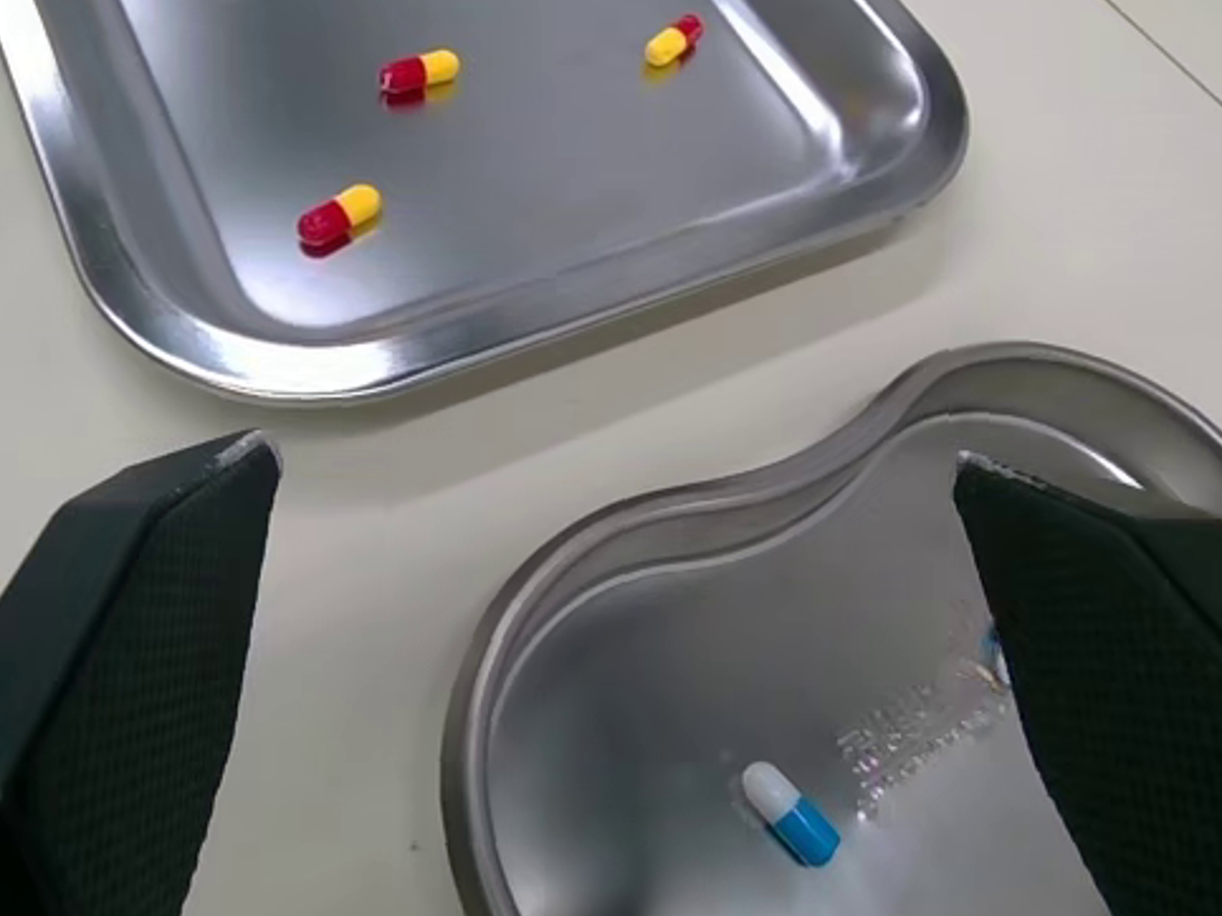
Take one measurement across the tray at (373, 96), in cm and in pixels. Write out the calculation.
Actual size ≈ 21.1 cm
Edge pixels: (18, 96), (960, 96)
Apparent size = 960 - 18 = 942 px
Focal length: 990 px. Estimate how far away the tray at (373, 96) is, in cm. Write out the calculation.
Depth = focal length × actual size / apparent size = 990 × 21.1 / 942 = 22.2 cm
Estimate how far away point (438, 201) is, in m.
0.229
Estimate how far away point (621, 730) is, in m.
0.174
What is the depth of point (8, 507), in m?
0.180
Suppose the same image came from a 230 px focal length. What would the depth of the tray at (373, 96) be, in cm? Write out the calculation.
Depth = focal length × actual size / apparent size = 230 × 21.1 / 942 = 5.2 cm
